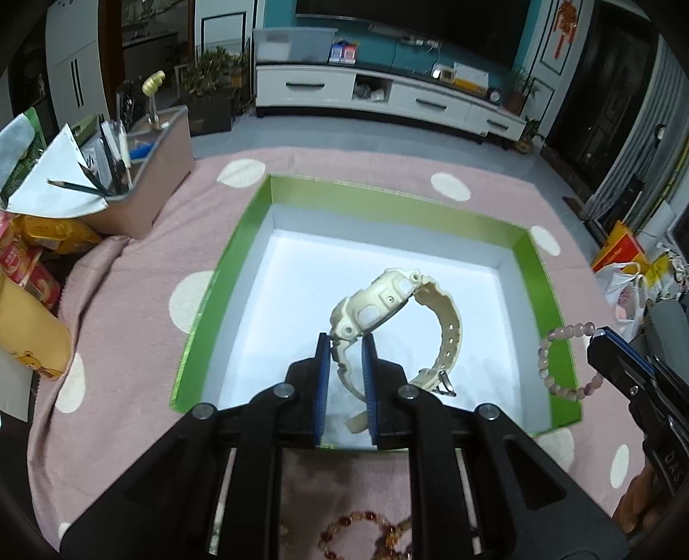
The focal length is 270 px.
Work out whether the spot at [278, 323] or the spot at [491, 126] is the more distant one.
the spot at [491, 126]
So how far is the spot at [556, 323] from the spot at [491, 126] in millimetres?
around 2061 millimetres
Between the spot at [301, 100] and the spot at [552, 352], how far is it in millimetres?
around 1725 millimetres
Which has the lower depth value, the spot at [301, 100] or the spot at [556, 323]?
the spot at [556, 323]
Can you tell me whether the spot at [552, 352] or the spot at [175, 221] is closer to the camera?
the spot at [552, 352]
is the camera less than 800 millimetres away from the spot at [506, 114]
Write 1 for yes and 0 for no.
0
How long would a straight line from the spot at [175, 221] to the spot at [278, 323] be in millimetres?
around 192 millimetres
